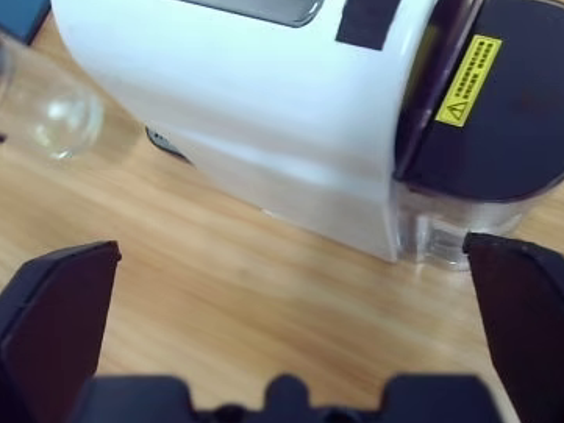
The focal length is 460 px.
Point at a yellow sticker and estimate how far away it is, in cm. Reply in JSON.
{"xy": [471, 81], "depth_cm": 21.0}
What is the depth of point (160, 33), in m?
0.214
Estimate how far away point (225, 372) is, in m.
0.384
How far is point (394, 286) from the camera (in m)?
0.365
